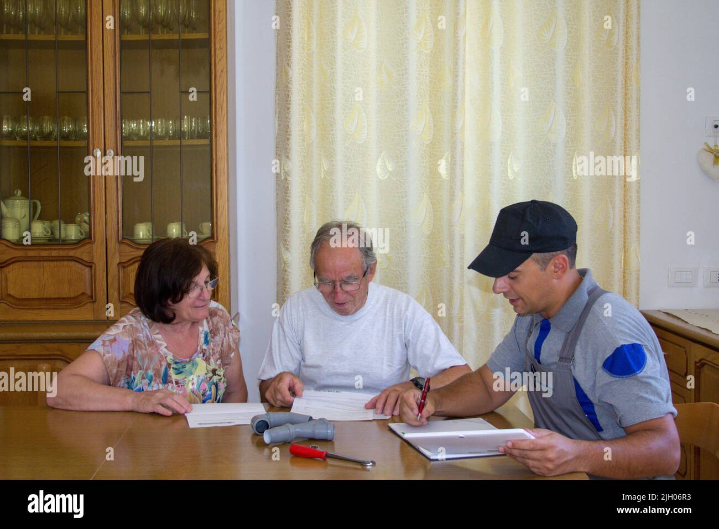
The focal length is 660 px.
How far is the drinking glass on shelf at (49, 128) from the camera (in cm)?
294.7
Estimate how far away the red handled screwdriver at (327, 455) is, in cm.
139.0
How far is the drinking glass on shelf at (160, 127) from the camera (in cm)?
297.3
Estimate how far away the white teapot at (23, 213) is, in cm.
296.7
